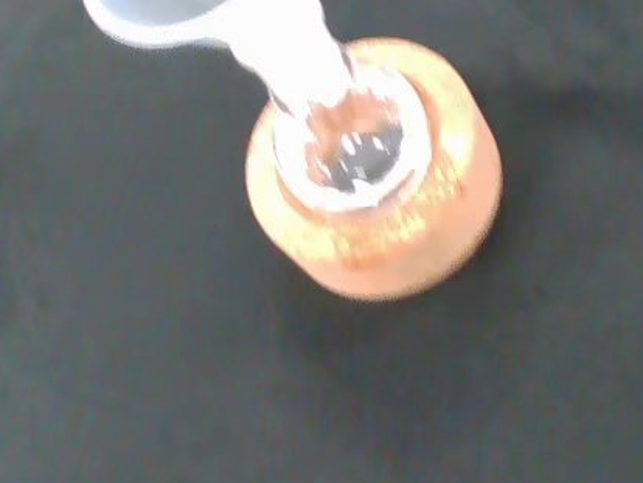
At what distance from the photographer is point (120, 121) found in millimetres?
393

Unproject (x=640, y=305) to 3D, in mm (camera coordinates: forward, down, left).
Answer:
(275, 19, -93)

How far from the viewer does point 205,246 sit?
1.145 feet

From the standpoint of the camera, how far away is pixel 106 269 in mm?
363

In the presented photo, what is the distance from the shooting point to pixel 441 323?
0.979ft

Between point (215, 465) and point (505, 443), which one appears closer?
point (505, 443)

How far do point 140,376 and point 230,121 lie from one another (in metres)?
0.103

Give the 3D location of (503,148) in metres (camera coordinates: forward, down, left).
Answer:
(0.314, -0.031, -0.061)

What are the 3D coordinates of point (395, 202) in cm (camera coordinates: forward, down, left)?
(28.7, -1.2, -2.2)

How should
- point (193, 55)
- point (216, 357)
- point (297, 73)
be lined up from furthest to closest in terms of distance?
1. point (193, 55)
2. point (216, 357)
3. point (297, 73)

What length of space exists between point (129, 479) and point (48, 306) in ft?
0.266

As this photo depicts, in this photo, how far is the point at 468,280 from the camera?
0.301 m

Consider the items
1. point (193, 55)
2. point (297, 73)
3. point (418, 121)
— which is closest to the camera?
point (297, 73)

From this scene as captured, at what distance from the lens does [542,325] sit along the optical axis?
285mm

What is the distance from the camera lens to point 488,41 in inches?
13.19

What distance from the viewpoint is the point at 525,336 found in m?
0.285

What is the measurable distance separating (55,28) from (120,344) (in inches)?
6.60

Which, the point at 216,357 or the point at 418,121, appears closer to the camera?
the point at 418,121

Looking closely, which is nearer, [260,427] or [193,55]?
[260,427]

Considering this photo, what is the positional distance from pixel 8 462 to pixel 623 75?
25.0cm

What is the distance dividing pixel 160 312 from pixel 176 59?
0.373 feet

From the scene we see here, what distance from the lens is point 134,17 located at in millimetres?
234

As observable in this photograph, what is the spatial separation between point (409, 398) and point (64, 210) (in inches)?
6.69
